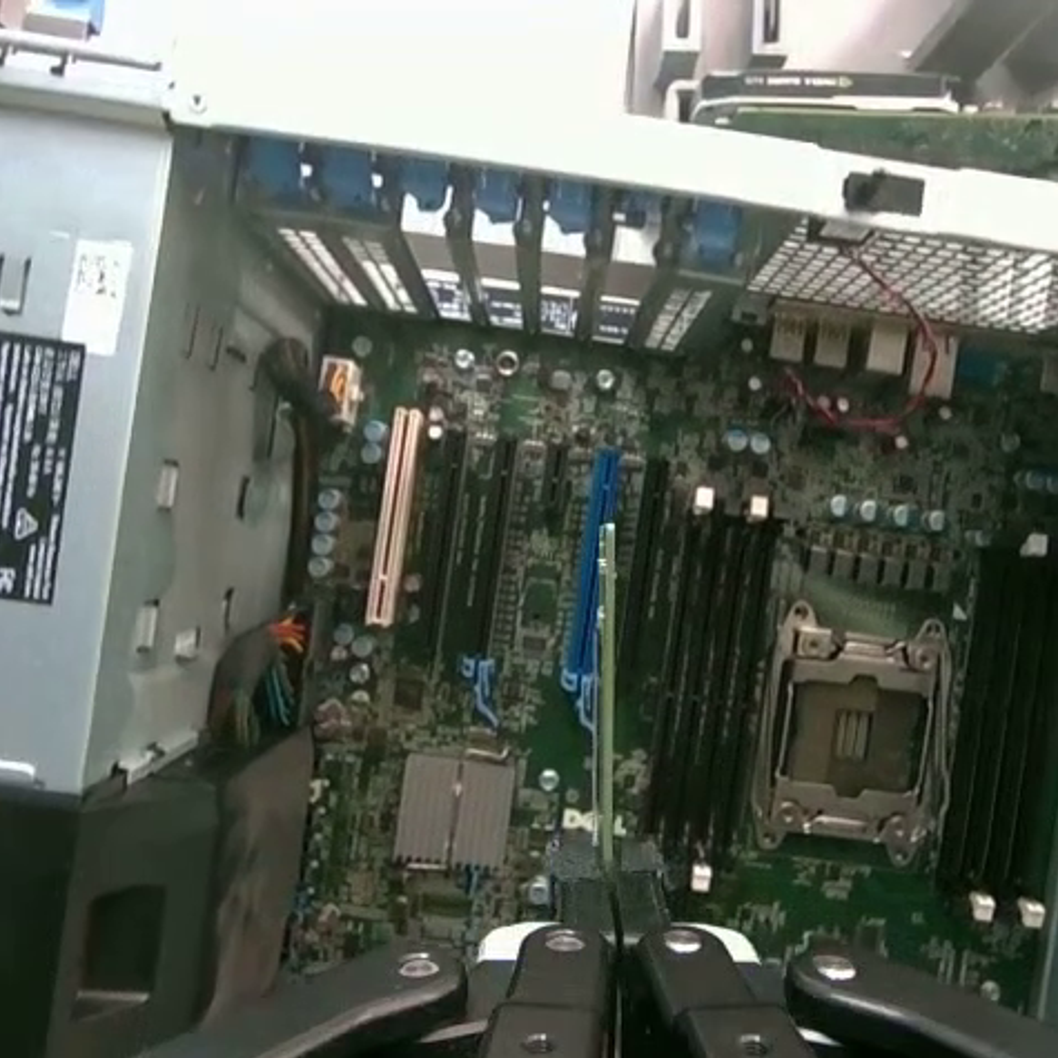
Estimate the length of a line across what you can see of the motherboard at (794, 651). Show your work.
True span ≈ 30.5 cm
Endpoints: (312, 628), (1057, 665)
Span in the image = √((1057 − 312)² + (665 − 628)²) = 746 px
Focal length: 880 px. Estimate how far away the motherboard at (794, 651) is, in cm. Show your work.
Depth = focal length × true span / span in the image = 880 × 30.5 / 746 = 36.0 cm
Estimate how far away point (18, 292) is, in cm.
21.0
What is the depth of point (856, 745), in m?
0.359
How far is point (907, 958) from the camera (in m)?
0.362
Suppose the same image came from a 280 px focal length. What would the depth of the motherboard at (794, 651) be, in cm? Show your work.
Depth = focal length × true span / span in the image = 280 × 30.5 / 746 = 11.4 cm
